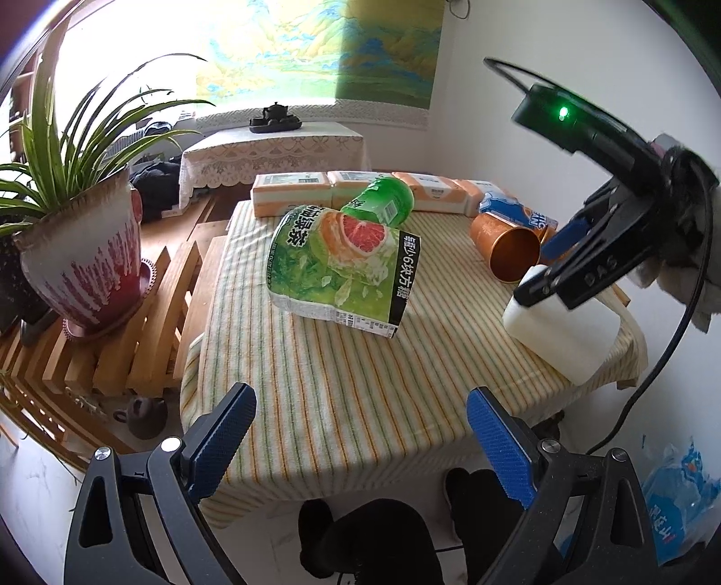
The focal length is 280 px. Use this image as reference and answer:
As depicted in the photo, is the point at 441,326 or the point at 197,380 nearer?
the point at 197,380

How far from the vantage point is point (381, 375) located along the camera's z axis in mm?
191

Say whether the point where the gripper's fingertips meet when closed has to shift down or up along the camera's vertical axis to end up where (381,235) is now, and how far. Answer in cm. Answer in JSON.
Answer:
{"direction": "up", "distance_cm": 8.2}

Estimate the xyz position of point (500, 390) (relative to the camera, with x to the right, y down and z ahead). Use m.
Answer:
(0.107, 0.066, 0.187)

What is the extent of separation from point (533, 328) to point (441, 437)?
12.0 cm

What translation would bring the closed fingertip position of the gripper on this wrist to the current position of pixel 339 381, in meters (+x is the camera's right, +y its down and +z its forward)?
(-0.015, 0.017, 0.054)

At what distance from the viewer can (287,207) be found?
0.36m

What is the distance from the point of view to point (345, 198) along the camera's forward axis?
0.38 meters

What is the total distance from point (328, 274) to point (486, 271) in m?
0.22

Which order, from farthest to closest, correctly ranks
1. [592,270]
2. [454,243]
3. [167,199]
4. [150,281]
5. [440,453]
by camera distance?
[167,199]
[454,243]
[150,281]
[440,453]
[592,270]

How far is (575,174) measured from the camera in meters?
0.75

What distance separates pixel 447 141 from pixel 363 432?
1880 mm

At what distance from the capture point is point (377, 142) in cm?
159.1

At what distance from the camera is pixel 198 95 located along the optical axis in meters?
1.05

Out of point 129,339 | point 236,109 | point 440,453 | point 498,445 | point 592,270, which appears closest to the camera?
point 498,445

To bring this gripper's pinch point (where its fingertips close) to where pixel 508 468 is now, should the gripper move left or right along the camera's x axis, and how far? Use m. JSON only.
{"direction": "right", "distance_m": 0.046}

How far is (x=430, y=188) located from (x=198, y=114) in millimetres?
1624

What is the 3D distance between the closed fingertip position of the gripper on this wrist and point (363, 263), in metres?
0.07

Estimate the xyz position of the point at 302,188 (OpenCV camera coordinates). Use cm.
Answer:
(-8.1, -16.1, 34.8)

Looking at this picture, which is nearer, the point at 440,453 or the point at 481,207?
the point at 440,453

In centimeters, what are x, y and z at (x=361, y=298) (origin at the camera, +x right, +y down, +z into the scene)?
(0.0, -0.5, 17.5)

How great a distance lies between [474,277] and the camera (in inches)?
11.71

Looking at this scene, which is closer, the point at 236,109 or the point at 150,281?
the point at 150,281

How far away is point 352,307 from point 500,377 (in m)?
0.13

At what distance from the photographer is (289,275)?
0.17m

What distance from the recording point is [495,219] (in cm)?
29.9

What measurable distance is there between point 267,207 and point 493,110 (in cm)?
140.2
